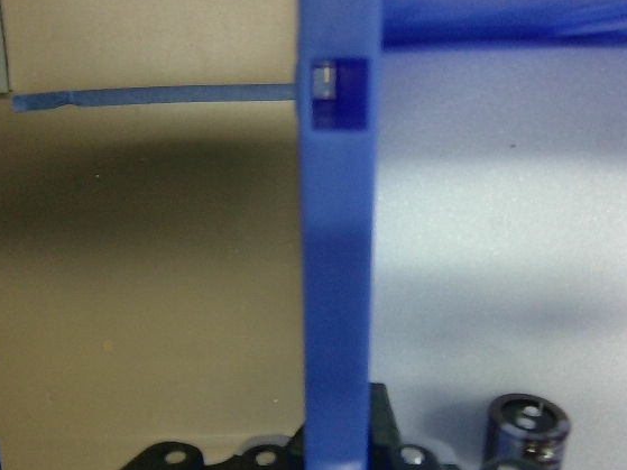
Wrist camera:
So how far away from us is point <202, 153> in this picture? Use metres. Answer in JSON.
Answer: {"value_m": 0.325}
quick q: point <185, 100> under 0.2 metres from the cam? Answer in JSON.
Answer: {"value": false}
